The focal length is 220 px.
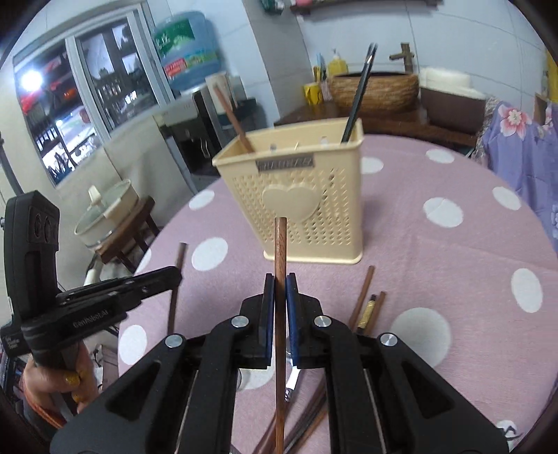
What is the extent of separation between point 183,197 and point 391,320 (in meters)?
1.15

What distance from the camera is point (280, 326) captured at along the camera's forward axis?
0.367 ft

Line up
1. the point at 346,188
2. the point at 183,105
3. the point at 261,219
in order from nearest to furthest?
the point at 346,188
the point at 261,219
the point at 183,105

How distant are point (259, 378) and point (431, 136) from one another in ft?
2.38

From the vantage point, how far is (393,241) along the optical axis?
0.835 ft

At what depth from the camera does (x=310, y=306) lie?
3.62 inches

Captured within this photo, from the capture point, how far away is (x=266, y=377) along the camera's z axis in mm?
176

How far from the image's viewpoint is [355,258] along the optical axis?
9.78 inches

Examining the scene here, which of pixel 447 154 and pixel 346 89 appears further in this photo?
pixel 346 89

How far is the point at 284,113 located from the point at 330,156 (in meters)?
0.85

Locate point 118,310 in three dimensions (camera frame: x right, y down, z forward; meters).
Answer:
(-0.102, 0.054, 0.099)

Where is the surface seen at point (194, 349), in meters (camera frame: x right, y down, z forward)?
(-0.033, 0.047, 0.068)

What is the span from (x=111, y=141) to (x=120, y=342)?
899 mm

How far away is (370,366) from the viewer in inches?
2.47

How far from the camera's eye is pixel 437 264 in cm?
20.7

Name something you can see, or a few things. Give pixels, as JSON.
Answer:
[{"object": "chopstick", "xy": [279, 314]}]

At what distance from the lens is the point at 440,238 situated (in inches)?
9.07

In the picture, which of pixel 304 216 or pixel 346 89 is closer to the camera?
pixel 304 216
